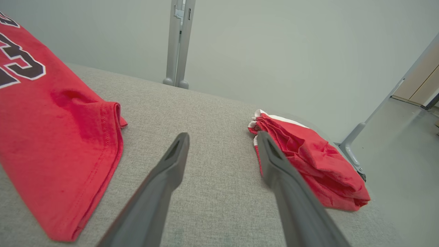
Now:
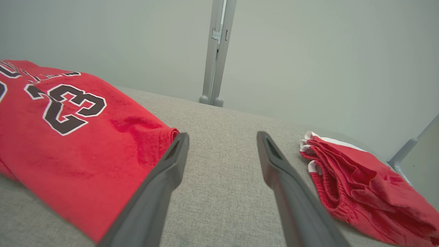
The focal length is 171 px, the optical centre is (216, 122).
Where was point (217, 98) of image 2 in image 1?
[182, 81]
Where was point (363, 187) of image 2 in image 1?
[293, 154]
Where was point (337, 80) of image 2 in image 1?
[295, 67]
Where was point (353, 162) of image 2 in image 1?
[287, 133]
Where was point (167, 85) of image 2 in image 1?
[127, 66]
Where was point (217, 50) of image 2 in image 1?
[180, 31]
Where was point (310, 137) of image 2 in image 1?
[259, 115]
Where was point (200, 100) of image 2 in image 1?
[163, 82]
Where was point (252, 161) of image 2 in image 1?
[200, 135]
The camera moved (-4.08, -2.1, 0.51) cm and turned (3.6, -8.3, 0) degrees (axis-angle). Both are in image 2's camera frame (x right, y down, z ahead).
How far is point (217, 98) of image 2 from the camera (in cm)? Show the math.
Same point in image 1: (182, 81)
Lens distortion: small
With the camera's turn undone = (182, 81) rotated by (-3.6, 8.3, 0) degrees = (207, 93)
Shift in x = 207 − 217 = -10 px
Pixels from centre = 207 − 216 = -9 px
Depth = (focal length × move right − pixels from centre × move ahead) / shift = (171 × (-4.08) − (-9) × 0.51) / (-10) = (-697.68 − (-4.59)) / (-10) = -693.09 / (-10) = 69.3 cm
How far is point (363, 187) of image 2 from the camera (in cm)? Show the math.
Same point in image 1: (293, 154)
Lens distortion: too large to triangulate
Depth ≈ 18.5 cm
